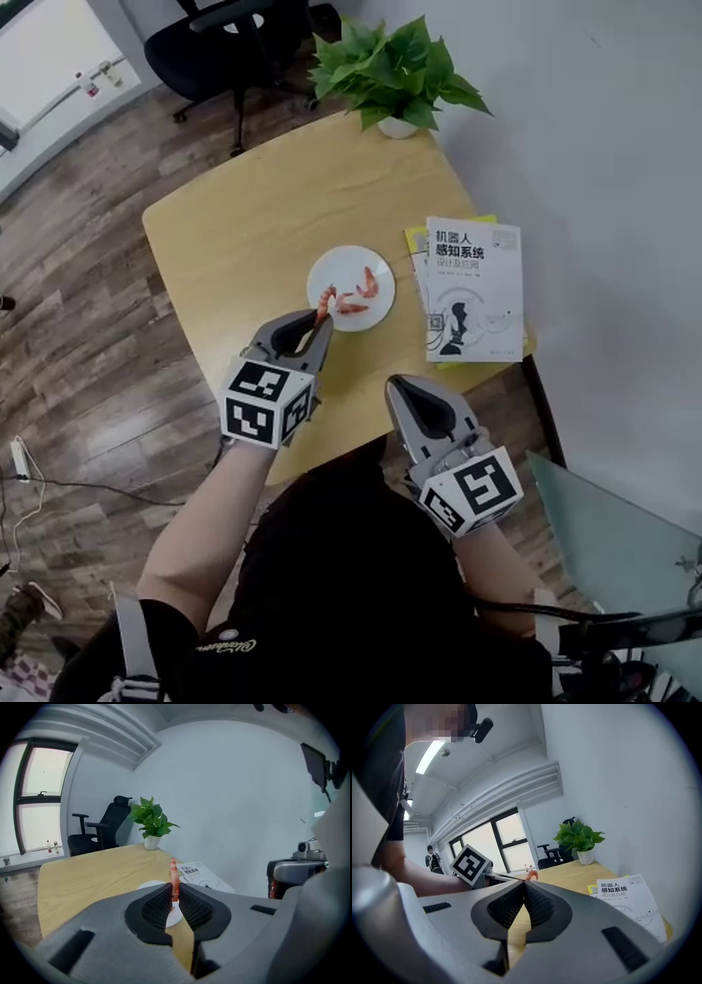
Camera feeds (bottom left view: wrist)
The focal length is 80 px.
[request] Which of the spot at pixel (191,766) and the spot at pixel (228,802) is the camera farther from?
A. the spot at pixel (228,802)
B. the spot at pixel (191,766)
[reply] B. the spot at pixel (191,766)
[request] Farther one, the spot at pixel (132,874) or the spot at pixel (145,793)?
A. the spot at pixel (145,793)
B. the spot at pixel (132,874)
[reply] A. the spot at pixel (145,793)
[request] Given the spot at pixel (147,812) and the spot at pixel (242,870), return the one closer to the camera.
A. the spot at pixel (242,870)
B. the spot at pixel (147,812)
[reply] B. the spot at pixel (147,812)
[request] Find the distance between the spot at pixel (167,846) and the camera.
A. 309.0 centimeters
B. 206.4 centimeters
C. 137.8 centimeters
D. 92.0 centimeters
[reply] D. 92.0 centimeters
[request] How long would a straight line from the spot at pixel (147,812) to the spot at pixel (228,802) be?
A. 33.8 centimeters
B. 229.1 centimeters
C. 121.1 centimeters
D. 64.0 centimeters
[reply] D. 64.0 centimeters
